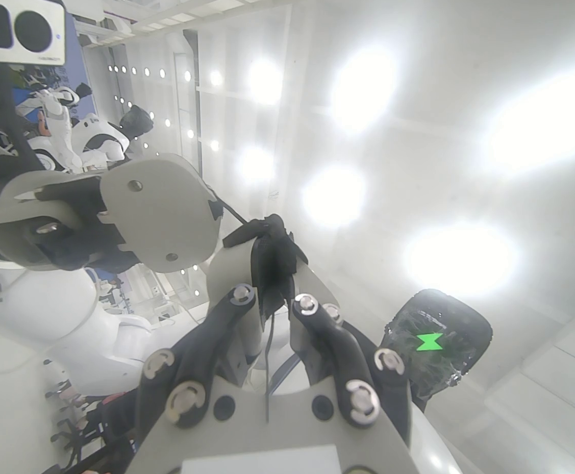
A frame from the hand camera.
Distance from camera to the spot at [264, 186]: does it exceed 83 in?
yep

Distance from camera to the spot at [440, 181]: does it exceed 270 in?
nope

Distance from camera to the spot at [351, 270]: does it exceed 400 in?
nope

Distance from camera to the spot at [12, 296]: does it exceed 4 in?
yep

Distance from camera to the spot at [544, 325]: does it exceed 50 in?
yep

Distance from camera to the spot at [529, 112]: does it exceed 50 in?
yep

